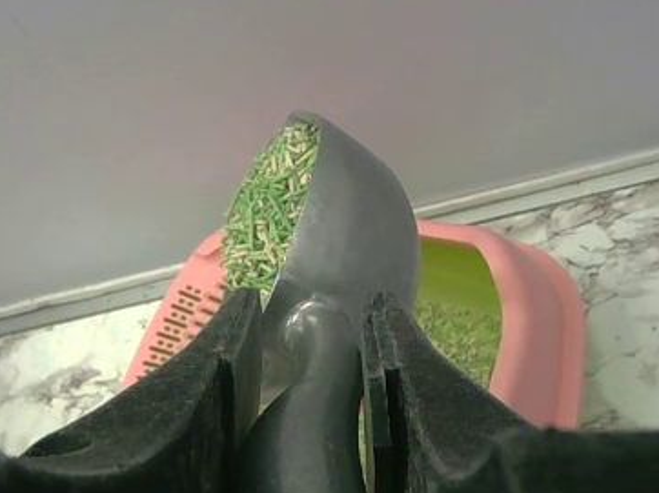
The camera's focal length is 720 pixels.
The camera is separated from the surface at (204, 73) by 0.546 m.
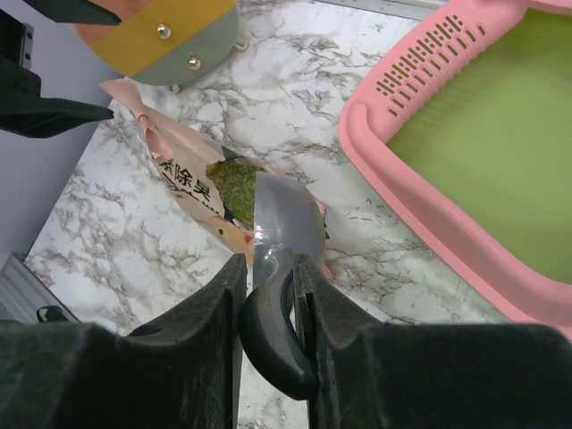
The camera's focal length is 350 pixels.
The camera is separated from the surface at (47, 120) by 0.310 m.
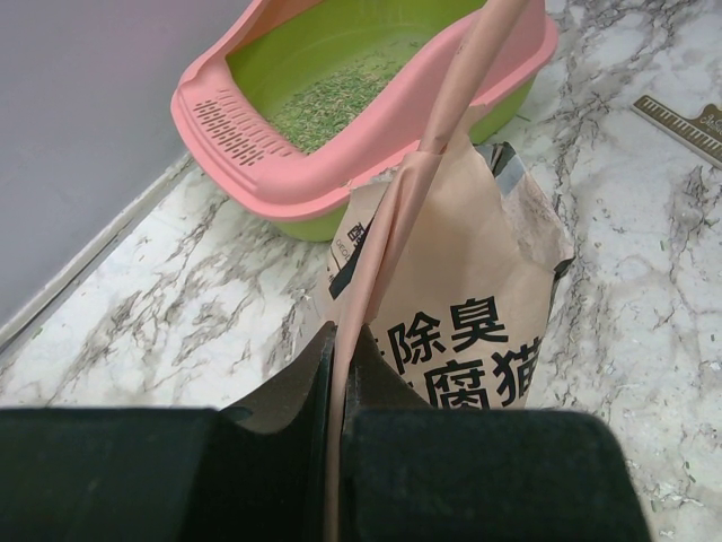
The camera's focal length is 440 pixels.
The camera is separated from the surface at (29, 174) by 0.430 m.
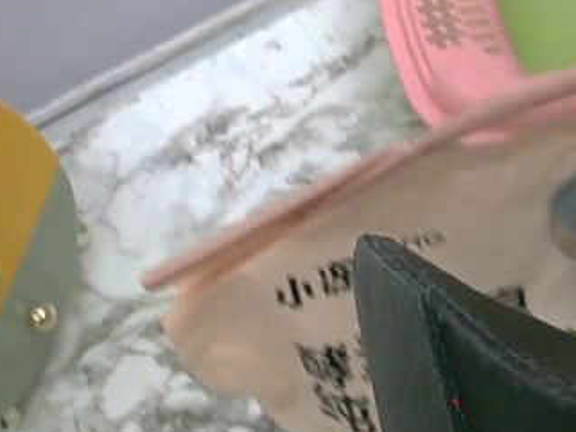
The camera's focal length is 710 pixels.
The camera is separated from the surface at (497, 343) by 0.092 m.
